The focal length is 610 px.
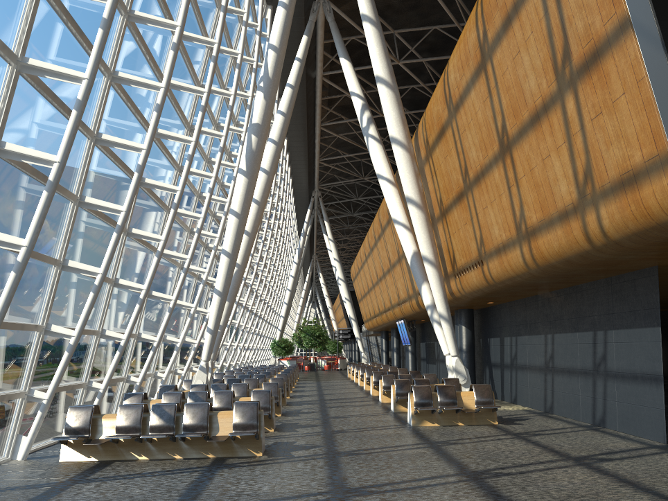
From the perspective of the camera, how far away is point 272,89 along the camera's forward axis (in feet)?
56.2

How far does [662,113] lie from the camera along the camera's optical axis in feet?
22.9

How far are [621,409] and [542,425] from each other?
1.81 metres

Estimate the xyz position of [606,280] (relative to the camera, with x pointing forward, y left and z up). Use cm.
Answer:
(1221, -547, -60)

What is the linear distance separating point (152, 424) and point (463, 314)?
1368 centimetres

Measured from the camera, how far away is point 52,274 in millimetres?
10235

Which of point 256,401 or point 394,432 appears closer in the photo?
point 256,401

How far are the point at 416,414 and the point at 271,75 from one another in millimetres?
9791

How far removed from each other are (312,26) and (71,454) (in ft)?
58.7

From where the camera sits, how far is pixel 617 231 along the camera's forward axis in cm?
838

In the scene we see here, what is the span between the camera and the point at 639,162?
7454 mm

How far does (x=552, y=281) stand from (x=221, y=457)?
764cm

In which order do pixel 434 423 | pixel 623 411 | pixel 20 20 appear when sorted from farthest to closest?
pixel 434 423, pixel 623 411, pixel 20 20

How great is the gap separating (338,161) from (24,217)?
4270 centimetres

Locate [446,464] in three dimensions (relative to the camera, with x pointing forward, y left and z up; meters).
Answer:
(8.61, -1.64, -3.11)

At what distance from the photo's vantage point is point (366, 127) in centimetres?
2143

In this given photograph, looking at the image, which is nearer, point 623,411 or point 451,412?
point 623,411

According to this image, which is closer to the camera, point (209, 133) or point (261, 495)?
point (261, 495)

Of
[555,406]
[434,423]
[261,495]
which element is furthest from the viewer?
[555,406]

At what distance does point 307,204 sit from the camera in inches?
2074

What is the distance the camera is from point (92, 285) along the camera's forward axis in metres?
12.1

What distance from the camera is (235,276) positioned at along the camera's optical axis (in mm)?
19330

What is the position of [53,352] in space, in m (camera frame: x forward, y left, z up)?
(10.84, 5.03, -1.82)
